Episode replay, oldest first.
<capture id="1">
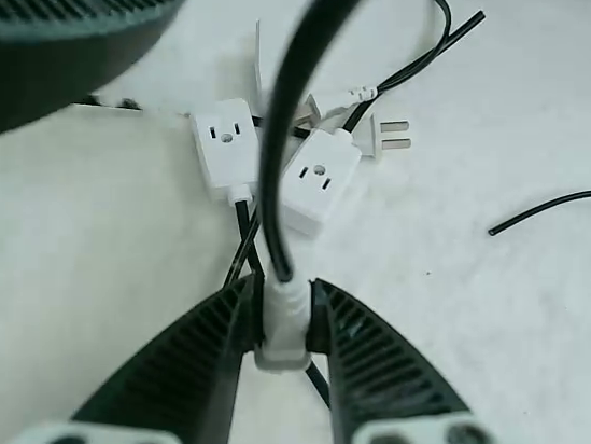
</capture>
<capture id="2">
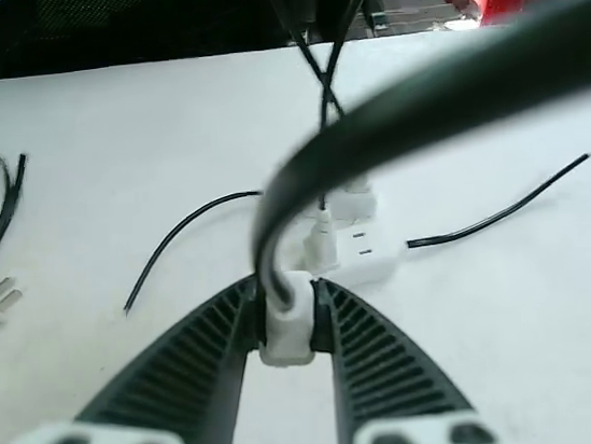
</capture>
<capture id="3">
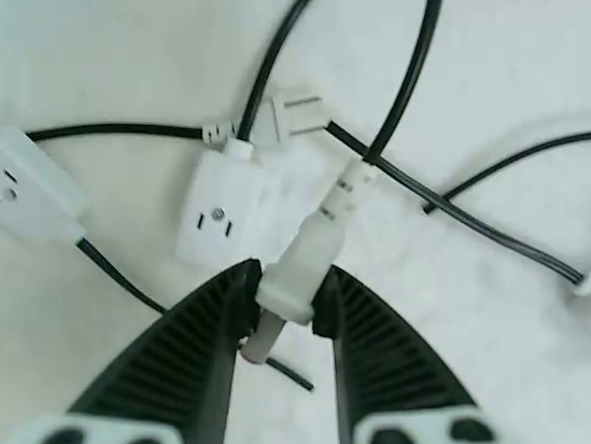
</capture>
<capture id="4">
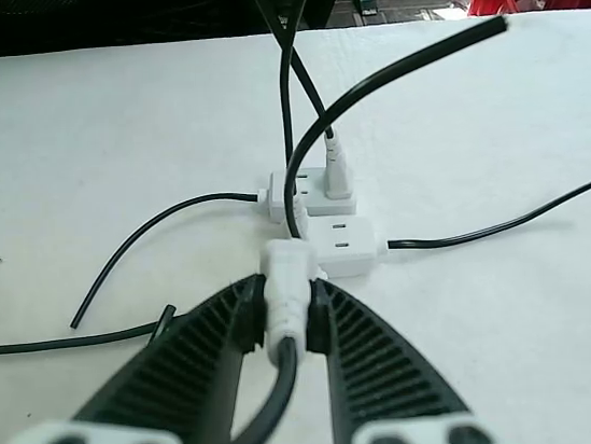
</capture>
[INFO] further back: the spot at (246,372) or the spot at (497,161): The spot at (497,161).
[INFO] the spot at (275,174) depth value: 28.4 cm.
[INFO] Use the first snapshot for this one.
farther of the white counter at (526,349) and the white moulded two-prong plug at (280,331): The white counter.
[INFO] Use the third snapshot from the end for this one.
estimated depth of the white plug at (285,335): 12.5 cm.
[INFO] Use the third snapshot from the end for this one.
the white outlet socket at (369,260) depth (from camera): 27.5 cm.
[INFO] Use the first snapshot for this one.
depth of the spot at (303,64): 7.1 cm.
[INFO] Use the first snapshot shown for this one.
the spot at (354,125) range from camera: 26.1 cm.
